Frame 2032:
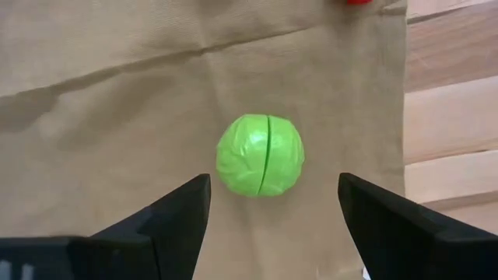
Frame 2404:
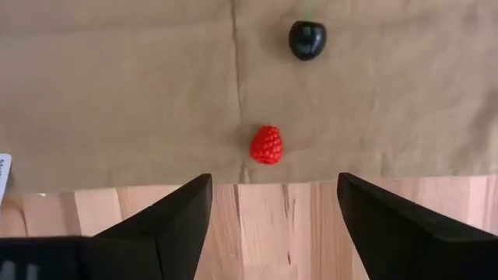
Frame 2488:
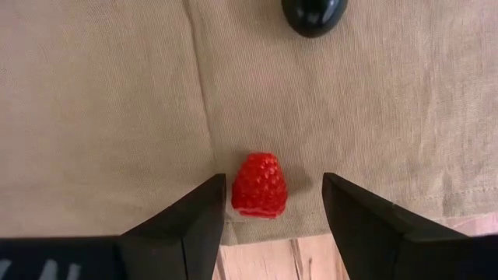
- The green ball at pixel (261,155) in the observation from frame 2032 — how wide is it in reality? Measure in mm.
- roughly 49 mm
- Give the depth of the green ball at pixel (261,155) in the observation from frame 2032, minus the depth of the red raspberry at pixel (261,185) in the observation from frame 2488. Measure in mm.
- 26 mm
